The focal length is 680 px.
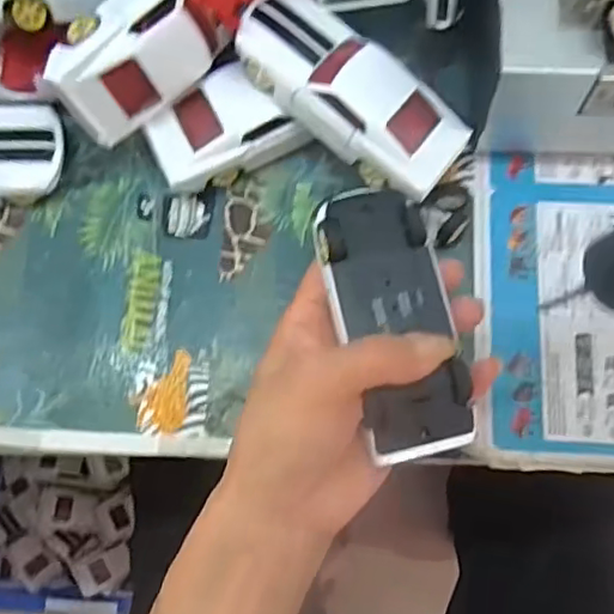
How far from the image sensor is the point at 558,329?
35.7 centimetres

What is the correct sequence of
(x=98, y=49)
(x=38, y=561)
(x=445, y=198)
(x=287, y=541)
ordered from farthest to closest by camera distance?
(x=38, y=561), (x=445, y=198), (x=98, y=49), (x=287, y=541)

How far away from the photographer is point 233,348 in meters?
0.368

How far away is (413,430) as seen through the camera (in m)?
0.306

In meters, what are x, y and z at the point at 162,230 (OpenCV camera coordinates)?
(-0.081, -0.043, 0.388)

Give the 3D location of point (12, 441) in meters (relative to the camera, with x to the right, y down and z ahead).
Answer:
(-0.152, 0.070, 0.360)

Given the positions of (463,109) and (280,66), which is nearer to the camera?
(280,66)

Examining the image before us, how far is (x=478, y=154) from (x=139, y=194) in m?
0.196

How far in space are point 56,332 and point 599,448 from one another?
0.295 meters

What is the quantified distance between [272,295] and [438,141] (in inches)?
4.76

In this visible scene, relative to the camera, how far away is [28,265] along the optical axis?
0.389 meters

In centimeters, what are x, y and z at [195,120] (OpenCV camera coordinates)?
(-6.0, -10.2, 37.4)

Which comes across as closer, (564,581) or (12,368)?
(12,368)

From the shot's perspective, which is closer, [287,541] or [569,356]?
[287,541]

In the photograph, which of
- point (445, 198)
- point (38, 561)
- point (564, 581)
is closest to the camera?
point (445, 198)

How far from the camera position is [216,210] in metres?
0.389

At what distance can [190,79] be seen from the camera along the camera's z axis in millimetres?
363

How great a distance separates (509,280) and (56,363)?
251 millimetres

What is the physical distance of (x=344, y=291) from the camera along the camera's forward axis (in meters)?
0.311

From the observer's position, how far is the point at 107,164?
398 mm

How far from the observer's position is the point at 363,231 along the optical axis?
1.055ft

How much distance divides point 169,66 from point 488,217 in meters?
0.189

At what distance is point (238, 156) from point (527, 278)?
0.562ft
